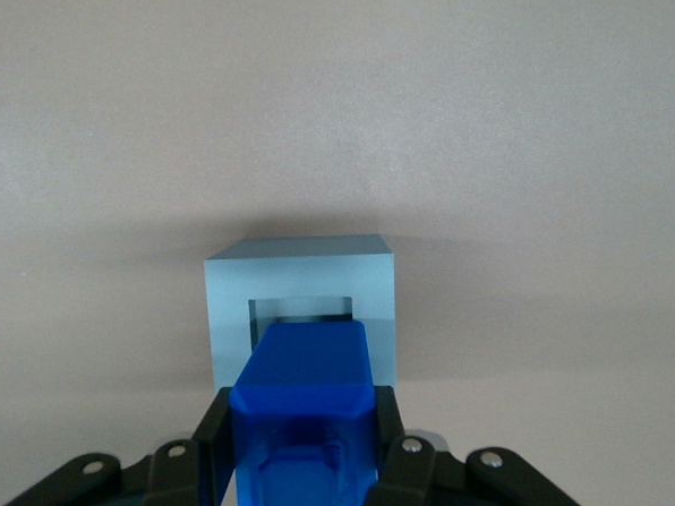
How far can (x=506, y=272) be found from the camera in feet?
0.94

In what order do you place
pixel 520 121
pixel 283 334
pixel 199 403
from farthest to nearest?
pixel 199 403 → pixel 520 121 → pixel 283 334

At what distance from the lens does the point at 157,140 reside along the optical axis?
274 millimetres

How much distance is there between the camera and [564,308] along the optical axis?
0.29 metres

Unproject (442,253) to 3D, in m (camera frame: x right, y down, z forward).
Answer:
(0.068, 0.000, 0.284)

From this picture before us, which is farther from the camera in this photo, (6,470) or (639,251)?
(6,470)

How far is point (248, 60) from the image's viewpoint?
0.27 meters

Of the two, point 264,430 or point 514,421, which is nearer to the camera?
point 264,430

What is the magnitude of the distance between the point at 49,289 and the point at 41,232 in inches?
1.50

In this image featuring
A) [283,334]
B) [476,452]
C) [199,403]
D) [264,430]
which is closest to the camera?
[476,452]

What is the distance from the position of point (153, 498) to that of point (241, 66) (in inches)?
9.71

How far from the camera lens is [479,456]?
0.10 metres

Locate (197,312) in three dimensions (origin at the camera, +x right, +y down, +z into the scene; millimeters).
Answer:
(-93, 40, 292)

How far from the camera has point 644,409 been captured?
300 mm

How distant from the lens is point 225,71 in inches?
10.54

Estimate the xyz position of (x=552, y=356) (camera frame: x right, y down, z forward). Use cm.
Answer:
(14.5, 7.0, 29.4)

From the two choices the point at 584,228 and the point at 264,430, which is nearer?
the point at 264,430

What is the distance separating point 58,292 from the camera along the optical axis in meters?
0.29

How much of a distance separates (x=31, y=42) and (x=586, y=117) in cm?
34.8

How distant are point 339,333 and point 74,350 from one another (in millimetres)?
210

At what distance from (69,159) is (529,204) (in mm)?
296

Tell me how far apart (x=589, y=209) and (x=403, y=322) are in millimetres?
140

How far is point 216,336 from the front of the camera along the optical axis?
212mm
